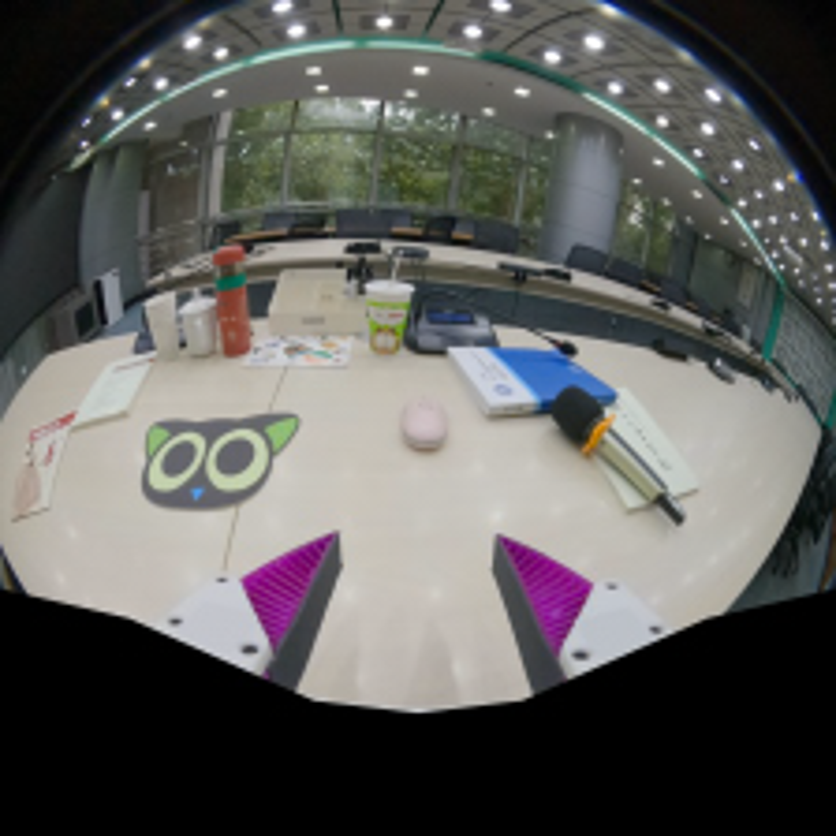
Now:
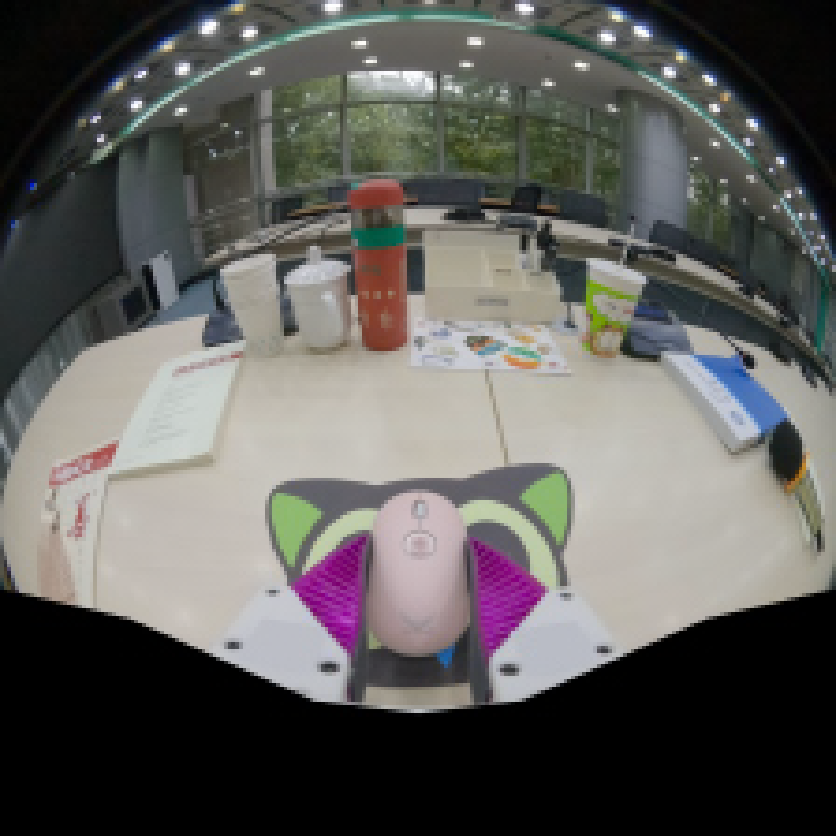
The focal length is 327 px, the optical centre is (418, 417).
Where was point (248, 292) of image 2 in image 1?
[159, 319]
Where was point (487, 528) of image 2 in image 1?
[238, 440]
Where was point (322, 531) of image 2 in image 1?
[168, 441]
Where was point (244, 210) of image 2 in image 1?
[188, 233]
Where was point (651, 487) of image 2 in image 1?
[366, 430]
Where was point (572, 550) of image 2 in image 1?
[284, 457]
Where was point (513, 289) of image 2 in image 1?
[329, 310]
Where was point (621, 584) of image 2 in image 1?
[308, 478]
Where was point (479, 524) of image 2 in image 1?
[236, 439]
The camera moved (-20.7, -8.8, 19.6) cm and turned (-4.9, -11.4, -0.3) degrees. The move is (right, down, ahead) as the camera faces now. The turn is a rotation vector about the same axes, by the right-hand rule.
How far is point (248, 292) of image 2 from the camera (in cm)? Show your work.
Same point in image 1: (159, 319)
Lens distortion: too large to triangulate
Depth: about 35.9 cm
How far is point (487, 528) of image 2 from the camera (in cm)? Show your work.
Same point in image 1: (238, 440)
Lens distortion: too large to triangulate
Depth: about 23.3 cm
